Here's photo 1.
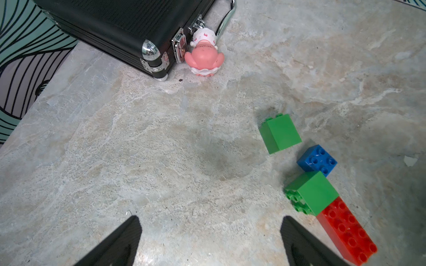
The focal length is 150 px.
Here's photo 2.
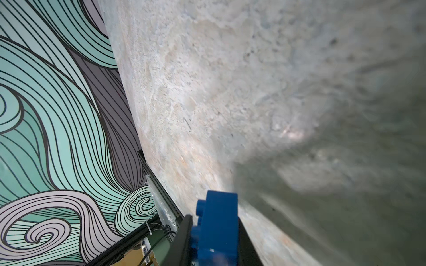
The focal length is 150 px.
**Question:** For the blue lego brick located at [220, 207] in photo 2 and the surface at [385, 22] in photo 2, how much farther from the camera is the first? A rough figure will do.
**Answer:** 5 cm

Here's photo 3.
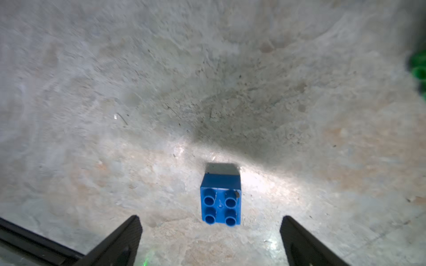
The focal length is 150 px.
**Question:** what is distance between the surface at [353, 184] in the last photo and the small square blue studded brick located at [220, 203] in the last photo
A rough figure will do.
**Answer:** 10 cm

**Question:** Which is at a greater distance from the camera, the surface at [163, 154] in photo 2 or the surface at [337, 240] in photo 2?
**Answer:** the surface at [163, 154] in photo 2

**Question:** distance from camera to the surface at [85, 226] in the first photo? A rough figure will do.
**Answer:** 18 cm

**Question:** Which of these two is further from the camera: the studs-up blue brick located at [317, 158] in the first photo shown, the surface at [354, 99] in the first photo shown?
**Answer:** the surface at [354, 99] in the first photo shown

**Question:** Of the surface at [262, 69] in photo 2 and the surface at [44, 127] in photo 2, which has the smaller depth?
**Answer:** the surface at [262, 69] in photo 2

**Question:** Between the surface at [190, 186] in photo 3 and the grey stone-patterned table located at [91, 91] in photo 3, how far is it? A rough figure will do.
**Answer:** 11 cm

